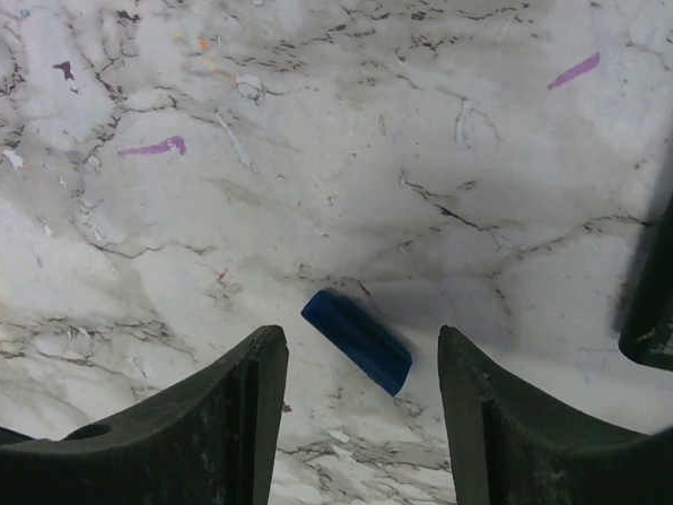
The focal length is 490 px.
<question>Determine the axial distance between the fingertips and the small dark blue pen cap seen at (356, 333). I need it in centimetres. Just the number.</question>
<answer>0.5</answer>
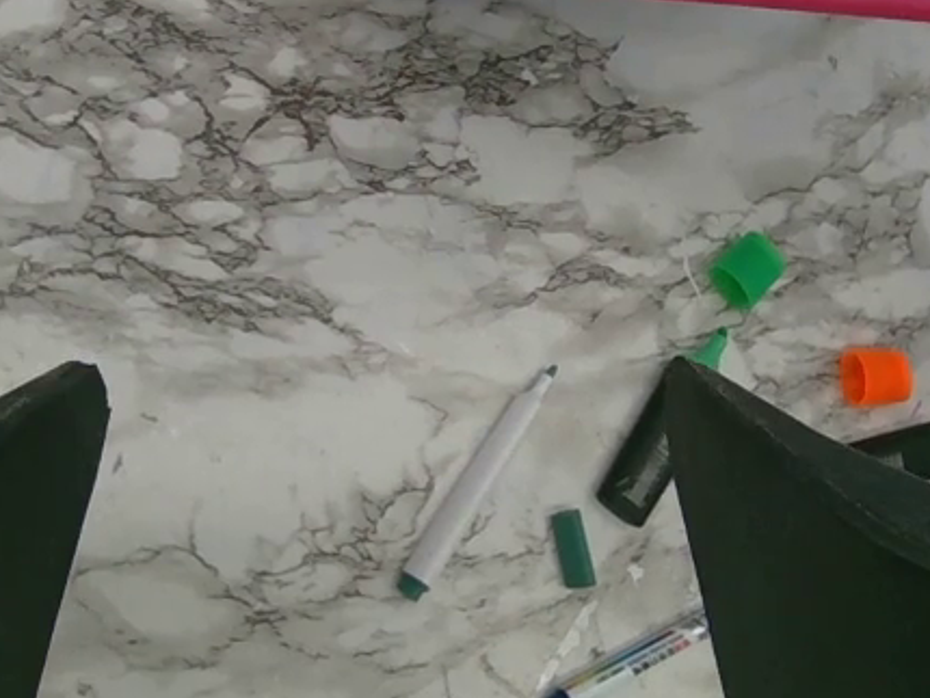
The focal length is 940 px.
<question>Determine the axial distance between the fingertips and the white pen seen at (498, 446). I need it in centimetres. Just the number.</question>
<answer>10.5</answer>
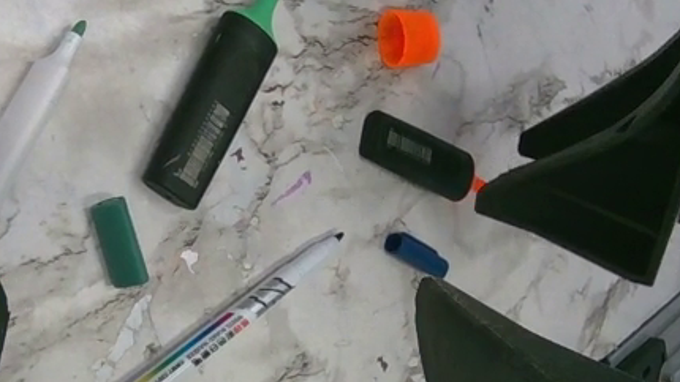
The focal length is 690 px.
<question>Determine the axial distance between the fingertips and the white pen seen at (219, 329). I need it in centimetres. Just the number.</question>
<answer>5.1</answer>
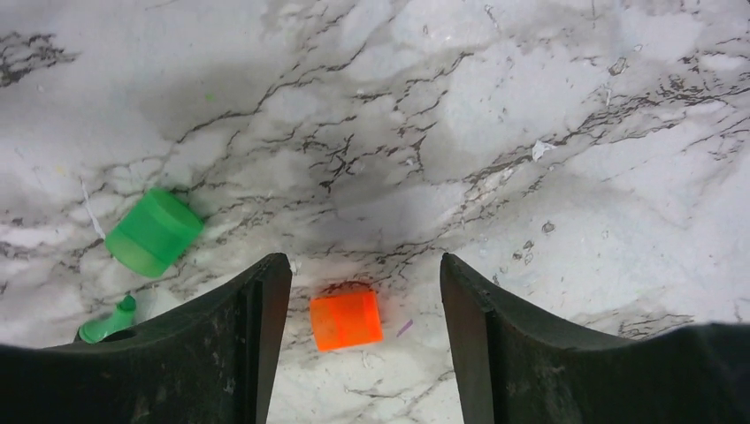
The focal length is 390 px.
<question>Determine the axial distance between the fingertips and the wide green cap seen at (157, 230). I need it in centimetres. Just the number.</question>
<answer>1.2</answer>
